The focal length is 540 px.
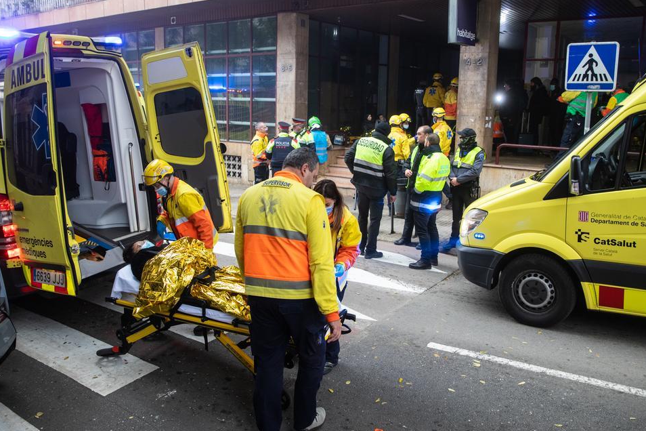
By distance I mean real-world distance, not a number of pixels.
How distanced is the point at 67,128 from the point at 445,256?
18.2 feet

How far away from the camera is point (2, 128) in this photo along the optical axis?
492 cm

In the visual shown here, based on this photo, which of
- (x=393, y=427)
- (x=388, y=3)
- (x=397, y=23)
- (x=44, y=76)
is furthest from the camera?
(x=397, y=23)

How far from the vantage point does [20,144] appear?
4.92 m

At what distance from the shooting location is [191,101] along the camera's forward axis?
6.32 metres

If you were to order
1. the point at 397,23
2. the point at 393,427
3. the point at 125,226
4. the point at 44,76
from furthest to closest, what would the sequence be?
1. the point at 397,23
2. the point at 125,226
3. the point at 44,76
4. the point at 393,427

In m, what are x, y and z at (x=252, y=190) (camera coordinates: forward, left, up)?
(3.30, 0.43, 0.16)

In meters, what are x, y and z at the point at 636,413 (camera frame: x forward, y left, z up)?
(3.85, -2.21, -1.39)

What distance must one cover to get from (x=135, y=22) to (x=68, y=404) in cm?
1727

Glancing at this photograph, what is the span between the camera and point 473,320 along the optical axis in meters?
5.56

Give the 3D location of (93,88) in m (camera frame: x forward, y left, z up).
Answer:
(6.66, 2.84, 1.57)

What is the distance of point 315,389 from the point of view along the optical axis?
340 centimetres

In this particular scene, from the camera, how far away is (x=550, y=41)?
13796 millimetres

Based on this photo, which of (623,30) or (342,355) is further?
(623,30)

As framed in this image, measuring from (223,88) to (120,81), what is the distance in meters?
11.1

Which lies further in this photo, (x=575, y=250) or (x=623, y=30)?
(x=623, y=30)

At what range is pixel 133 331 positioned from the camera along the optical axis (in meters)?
4.42

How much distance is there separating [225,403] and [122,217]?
145 inches

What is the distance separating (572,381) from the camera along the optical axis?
4293 millimetres

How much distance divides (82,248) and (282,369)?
3176 millimetres

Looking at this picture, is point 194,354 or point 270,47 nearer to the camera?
point 194,354

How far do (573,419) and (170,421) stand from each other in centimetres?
276

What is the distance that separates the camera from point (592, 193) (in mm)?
4868
